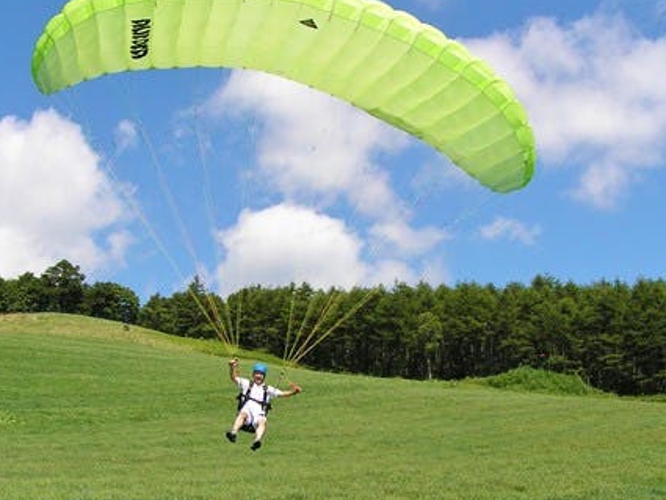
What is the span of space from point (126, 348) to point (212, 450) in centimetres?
3716

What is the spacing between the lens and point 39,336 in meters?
60.8

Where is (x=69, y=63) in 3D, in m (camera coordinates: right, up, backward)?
(-3.45, 2.44, -11.07)

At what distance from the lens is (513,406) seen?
37471 mm

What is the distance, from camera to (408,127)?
12282 mm

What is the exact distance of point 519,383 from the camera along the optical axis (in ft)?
189

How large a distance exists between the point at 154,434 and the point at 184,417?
5.38 meters

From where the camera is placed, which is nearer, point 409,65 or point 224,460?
point 409,65

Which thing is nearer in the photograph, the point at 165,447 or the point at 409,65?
the point at 409,65

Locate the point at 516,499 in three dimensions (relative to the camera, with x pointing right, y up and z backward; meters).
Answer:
(3.08, -4.18, -14.27)

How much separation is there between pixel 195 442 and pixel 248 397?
628 inches

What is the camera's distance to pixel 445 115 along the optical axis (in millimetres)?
11771

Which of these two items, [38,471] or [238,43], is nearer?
[238,43]

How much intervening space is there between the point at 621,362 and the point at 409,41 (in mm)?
74441

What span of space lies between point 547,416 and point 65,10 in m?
27.7

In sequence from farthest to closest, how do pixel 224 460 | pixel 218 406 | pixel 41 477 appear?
pixel 218 406 > pixel 224 460 > pixel 41 477

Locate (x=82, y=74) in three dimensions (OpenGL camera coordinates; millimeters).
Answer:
(-3330, 2331, -11220)

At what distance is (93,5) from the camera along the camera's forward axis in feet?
34.7

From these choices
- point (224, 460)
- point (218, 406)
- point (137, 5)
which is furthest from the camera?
point (218, 406)

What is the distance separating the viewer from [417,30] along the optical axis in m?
11.0

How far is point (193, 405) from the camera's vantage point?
36.8 meters

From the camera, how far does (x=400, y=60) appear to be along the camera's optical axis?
11.2 m

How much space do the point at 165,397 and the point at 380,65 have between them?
29.5 m
